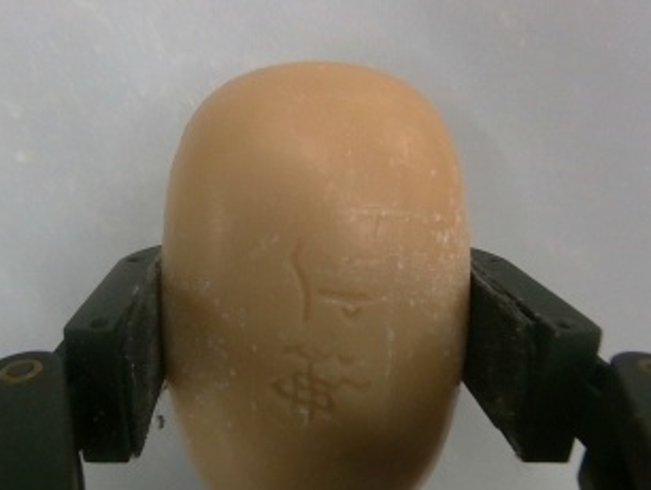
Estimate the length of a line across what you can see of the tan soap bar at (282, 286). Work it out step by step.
True size: about 5.5 cm
Edge pixels: (162, 286), (466, 286)
Apparent size = 466 - 162 = 304 px
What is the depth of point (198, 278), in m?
0.08
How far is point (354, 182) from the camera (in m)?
0.07
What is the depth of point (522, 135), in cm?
11.3
